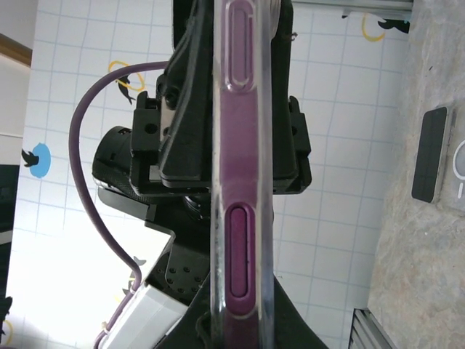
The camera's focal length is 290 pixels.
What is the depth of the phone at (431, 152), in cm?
44.9
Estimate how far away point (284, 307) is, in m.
0.064
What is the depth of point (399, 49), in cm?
67.2
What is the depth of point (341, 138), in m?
0.687
